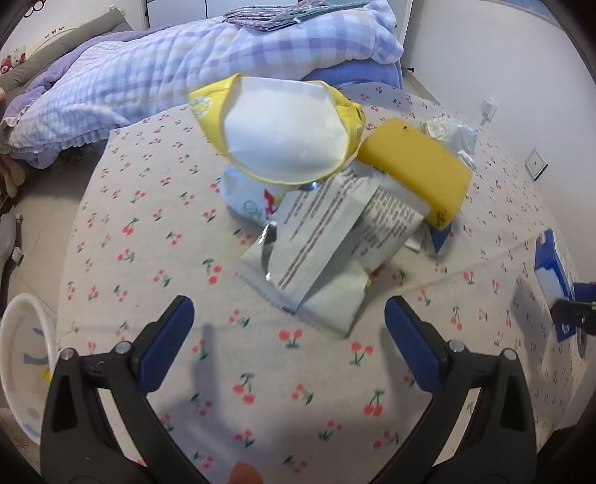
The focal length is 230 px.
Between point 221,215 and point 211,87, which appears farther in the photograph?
point 221,215

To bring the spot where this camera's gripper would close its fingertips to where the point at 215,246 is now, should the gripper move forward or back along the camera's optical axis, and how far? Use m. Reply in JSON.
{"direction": "forward", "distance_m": 0.025}

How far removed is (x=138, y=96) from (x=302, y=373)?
50.5cm

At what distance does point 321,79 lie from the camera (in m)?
0.292

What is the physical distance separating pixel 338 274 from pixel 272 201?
0.062 metres

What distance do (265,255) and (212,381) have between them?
8.2 centimetres

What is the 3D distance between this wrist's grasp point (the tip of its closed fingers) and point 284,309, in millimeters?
11

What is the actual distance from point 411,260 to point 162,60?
0.491 meters

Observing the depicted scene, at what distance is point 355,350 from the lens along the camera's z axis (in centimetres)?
12.0

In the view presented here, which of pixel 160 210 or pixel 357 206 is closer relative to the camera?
pixel 357 206

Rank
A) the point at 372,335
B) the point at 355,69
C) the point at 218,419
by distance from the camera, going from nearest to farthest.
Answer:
1. the point at 218,419
2. the point at 372,335
3. the point at 355,69

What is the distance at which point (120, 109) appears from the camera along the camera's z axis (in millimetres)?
333

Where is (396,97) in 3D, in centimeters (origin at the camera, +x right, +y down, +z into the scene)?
(17.4, -22.1, 29.3)

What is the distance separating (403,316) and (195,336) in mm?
115

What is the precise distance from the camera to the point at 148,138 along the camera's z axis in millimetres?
237

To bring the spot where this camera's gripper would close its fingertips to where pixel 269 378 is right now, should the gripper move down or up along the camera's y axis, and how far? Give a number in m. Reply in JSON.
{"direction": "down", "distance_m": 0.046}

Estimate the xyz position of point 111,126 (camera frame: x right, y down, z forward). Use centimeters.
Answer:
(-40.7, -24.7, 36.2)

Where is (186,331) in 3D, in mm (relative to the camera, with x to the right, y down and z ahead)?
(-50, 47, 96)

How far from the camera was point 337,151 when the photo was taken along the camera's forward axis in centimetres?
12.6

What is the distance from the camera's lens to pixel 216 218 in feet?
0.553

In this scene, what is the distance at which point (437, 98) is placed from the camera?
1.087 meters

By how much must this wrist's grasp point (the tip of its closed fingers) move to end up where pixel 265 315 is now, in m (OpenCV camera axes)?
(-0.014, 0.014, 0.001)

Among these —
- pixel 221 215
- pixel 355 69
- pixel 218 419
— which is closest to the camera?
pixel 218 419

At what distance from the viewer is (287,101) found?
12.1 cm

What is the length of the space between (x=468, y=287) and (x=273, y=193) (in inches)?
6.73

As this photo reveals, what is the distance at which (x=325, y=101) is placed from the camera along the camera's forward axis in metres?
0.126
